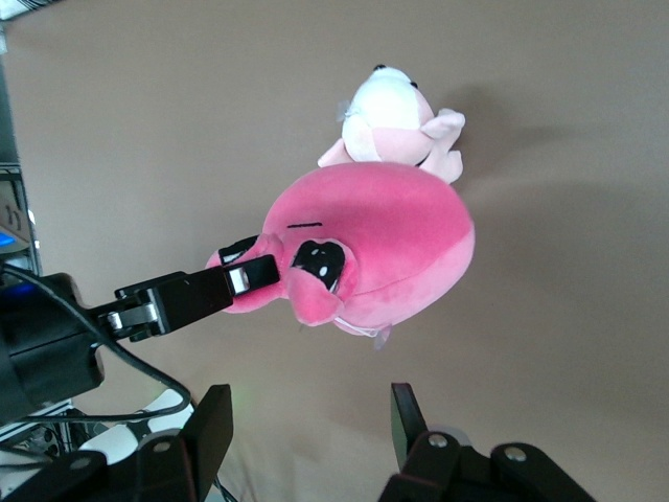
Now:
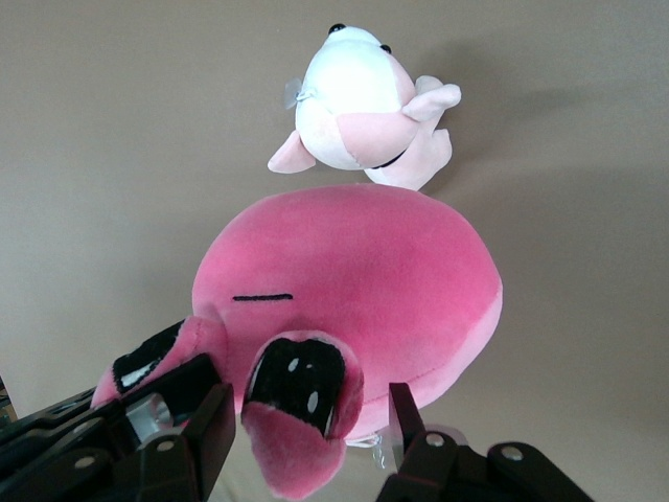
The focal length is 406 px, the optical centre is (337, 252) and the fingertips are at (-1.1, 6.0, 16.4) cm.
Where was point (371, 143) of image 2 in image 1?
[396, 150]
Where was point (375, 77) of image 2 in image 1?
[403, 103]
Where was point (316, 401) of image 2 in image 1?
[325, 271]
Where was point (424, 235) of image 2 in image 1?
[412, 192]
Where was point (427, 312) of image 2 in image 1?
[405, 238]
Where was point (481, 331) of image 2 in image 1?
[449, 260]
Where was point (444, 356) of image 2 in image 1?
[417, 268]
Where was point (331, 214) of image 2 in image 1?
[352, 177]
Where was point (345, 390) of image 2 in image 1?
[344, 271]
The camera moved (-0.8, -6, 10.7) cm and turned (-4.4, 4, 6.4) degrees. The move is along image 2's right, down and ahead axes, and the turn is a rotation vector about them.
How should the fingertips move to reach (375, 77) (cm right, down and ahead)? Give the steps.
Same point in image 1: (403, 103)
Lens distortion: small
Without the rotation = (403, 103) rotated by (4.4, -4, -6.4) degrees = (357, 63)
Shift in x = 357 - 375 = -18 px
Pixels from centre = 357 - 337 = 20 px
Depth = (focal length * move right - pixels from centre * move ahead) / shift = (406 * (-0.8) - 20 * 10.7) / (-18) = (-324.8 - 214) / (-18) = -538.8 / (-18) = 29.9 cm
Right of the camera ~ 2.9 cm
Down from the camera ~ -13.0 cm
From the fingertips = (right, down, depth) - fingertips = (2.9, -13.0, 29.9) - (-1.1, 6.0, 16.4) = (4.0, -19.0, 13.5) cm
Would closing now pinch that exact spot? no
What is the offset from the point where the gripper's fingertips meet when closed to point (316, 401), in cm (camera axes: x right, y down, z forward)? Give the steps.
Same point in image 1: (325, 271)
Lens distortion: small
Without the rotation = (325, 271) rotated by (4.4, -4, -6.4) degrees = (297, 243)
Shift in y = 243 - 401 = -158 px
Pixels from centre = 243 - 252 = -9 px
Depth = (focal length * move down - pixels from centre * move ahead) / shift = (406 * (-6) - (-9) * 10.7) / (-158) = (-2436 - (-96.3)) / (-158) = -2339.7 / (-158) = 14.8 cm
Right of the camera = (x - centre x) * depth / focal length = (316 - 337) * 14.8 / 406 = -0.8 cm
Down from the camera = (y - centre y) * depth / focal length = (401 - 252) * 14.8 / 406 = 5.4 cm
From the fingertips = (right, down, depth) - fingertips = (-0.8, 5.4, 14.8) - (-1.1, 6.0, 16.4) = (0.3, -0.6, -1.6) cm
Would closing now pinch that exact spot? yes
